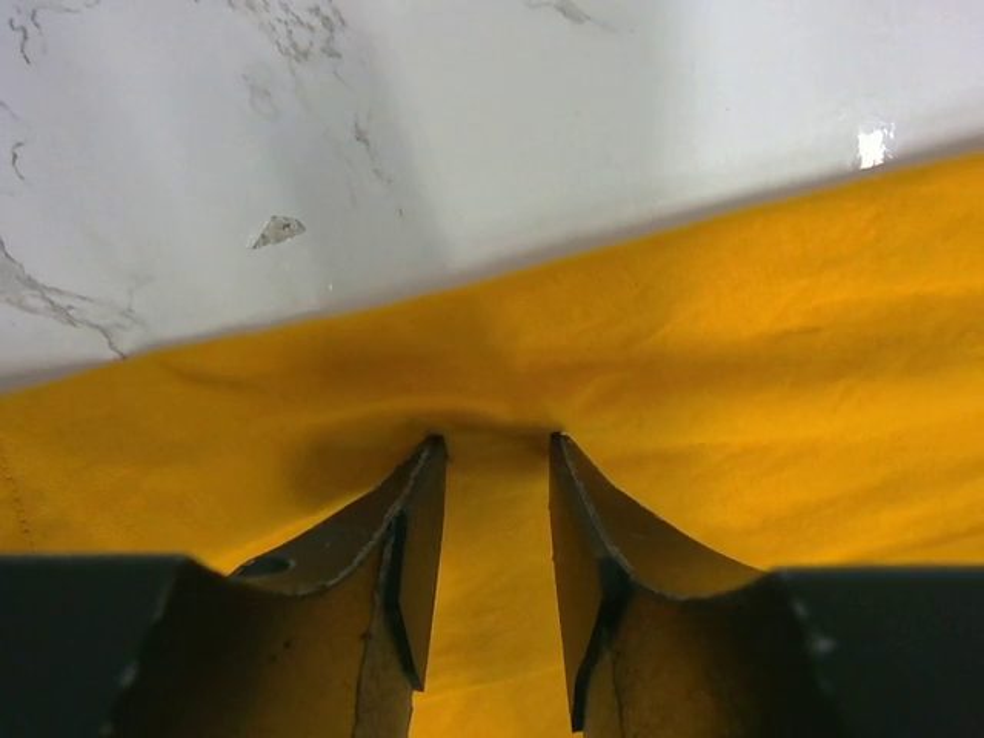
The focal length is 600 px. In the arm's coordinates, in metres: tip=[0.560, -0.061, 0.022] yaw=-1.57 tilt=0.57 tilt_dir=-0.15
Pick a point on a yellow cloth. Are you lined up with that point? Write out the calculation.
Yellow cloth: pixel (766, 369)
Spot straight below the gripper: (492, 441)
Offset right in the picture ~ 0.069 m
Offset up in the picture ~ 0.017 m
Picture right, in the arm's axes = (cos(yaw), sin(yaw)) = (cos(-1.57), sin(-1.57)) = (0.001, -1.000)
Picture up, in the arm's axes = (-sin(yaw), cos(yaw)) = (1.000, 0.001)
Move = offset right * picture right + offset up * picture up = 0.069 * (0.001, -1.000) + 0.017 * (1.000, 0.001) = (0.017, -0.069) m
Goal = tip + move = (0.560, -0.061) + (0.017, -0.069) = (0.577, -0.130) m
Distance to move = sqrt(0.017**2 + (-0.069)**2) = 0.071 m
Lined up (within 0.02 m)? 0.071 >= 0.02, so no
